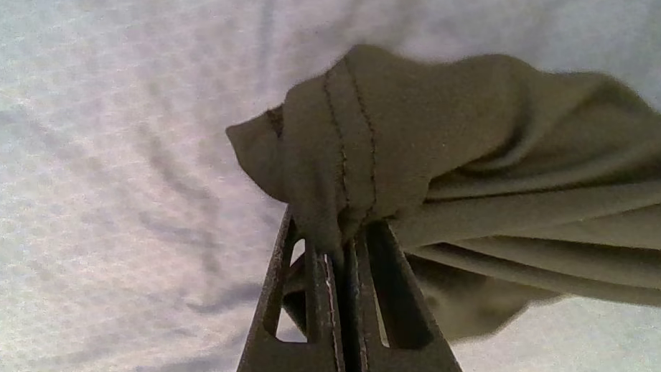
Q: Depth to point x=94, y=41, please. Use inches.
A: Looks like 7.5 in.
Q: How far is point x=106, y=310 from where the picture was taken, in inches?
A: Depth: 9.1 in.
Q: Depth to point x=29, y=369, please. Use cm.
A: Maybe 24.1 cm.
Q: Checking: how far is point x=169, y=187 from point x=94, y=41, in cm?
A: Just about 7.0 cm.
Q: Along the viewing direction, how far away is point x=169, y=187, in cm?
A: Depth: 21.4 cm.
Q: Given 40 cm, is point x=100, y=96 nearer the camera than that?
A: yep
